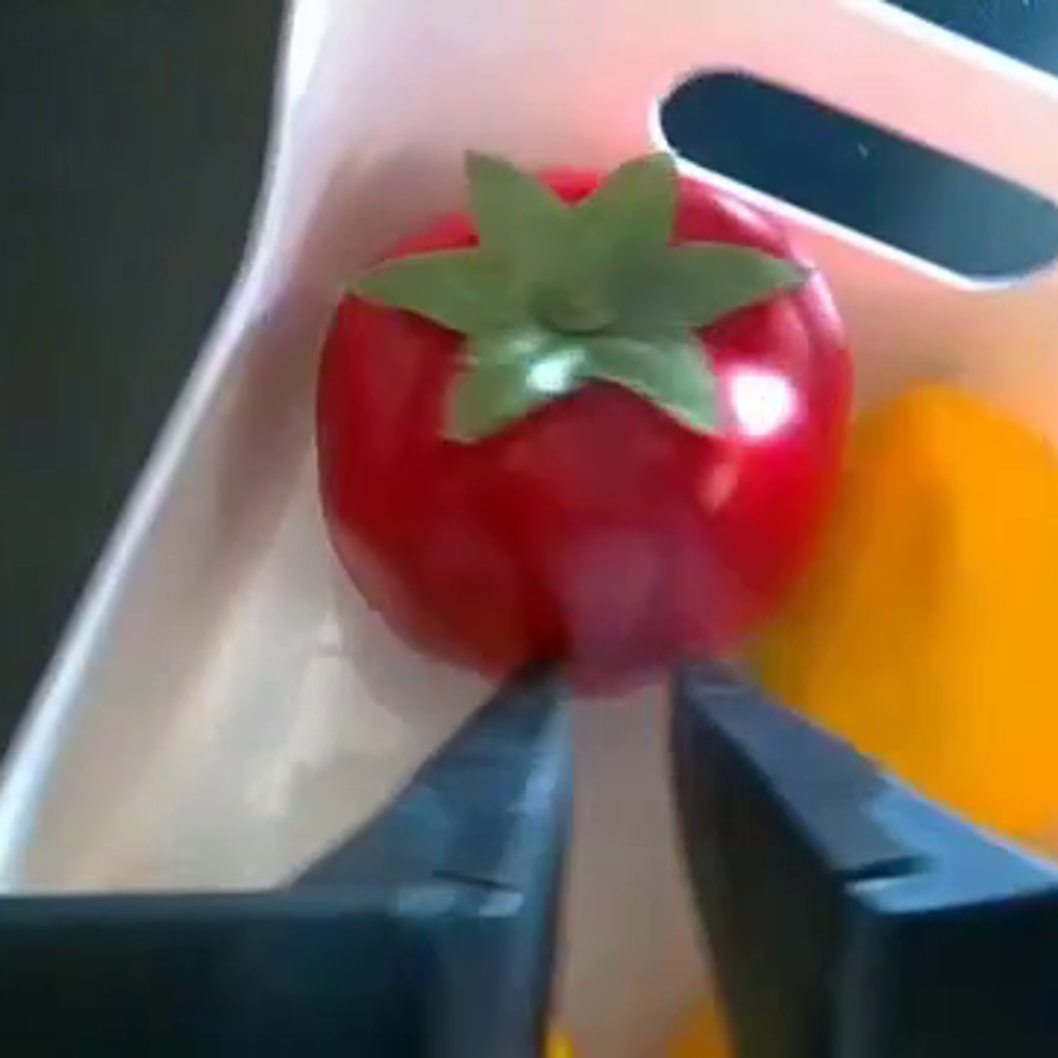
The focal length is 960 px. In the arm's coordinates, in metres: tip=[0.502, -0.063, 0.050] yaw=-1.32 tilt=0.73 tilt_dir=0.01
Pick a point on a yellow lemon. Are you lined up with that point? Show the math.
Yellow lemon: pixel (953, 621)
Going straight down, the gripper lands at: (631, 694)
Offset right in the picture ≈ 0.050 m
Offset up in the picture ≈ 0.013 m
Picture right, in the arm's axes = (cos(yaw), sin(yaw)) = (cos(-1.32), sin(-1.32)) = (0.248, -0.969)
Picture up, in the arm's axes = (-sin(yaw), cos(yaw)) = (0.969, 0.248)
Move = offset right × picture right + offset up × picture up = 0.050 × (0.248, -0.969) + 0.013 × (0.969, 0.248) = (0.025, -0.045) m
Goal = tip + move = (0.502, -0.063) + (0.025, -0.045) = (0.527, -0.108) m
Distance to move = √(0.025² + (-0.045)²) = 0.051 m
Lined up (within 0.02 m)? 0.051 ≥ 0.02, so no
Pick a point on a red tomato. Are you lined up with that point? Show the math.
Red tomato: pixel (586, 415)
Going straight down, the gripper lands at: (631, 694)
Offset right in the picture ≈ -0.009 m
Offset up in the picture ≈ 0.027 m
Picture right, in the arm's axes = (cos(yaw), sin(yaw)) = (cos(-1.32), sin(-1.32)) = (0.248, -0.969)
Picture up, in the arm's axes = (-sin(yaw), cos(yaw)) = (0.969, 0.248)
Move = offset right × picture right + offset up × picture up = -0.009 × (0.248, -0.969) + 0.027 × (0.969, 0.248) = (0.024, 0.015) m
Goal = tip + move = (0.502, -0.063) + (0.024, 0.015) = (0.526, -0.048) m
Distance to move = √(0.024² + 0.015²) = 0.028 m
Lined up (within 0.02 m)? 0.028 ≥ 0.02, so no
